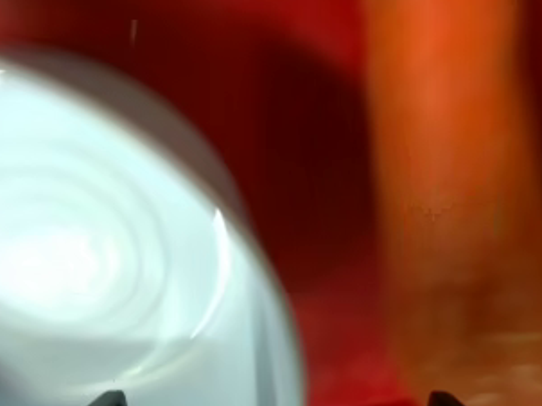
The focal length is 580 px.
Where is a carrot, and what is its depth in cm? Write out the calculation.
Pixel: (480, 279)
Edges: (376, 167), (536, 153)
Apparent span = √((536 − 376)² + (167 − 153)²) = 161 px
True span ≈ 2.9 cm
Distance = focal length × true span ÷ apparent span = 580 × 2.9 ÷ 161 = 10.4 cm
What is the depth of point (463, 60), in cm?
9.8
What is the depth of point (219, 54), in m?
0.117
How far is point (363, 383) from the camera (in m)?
0.159
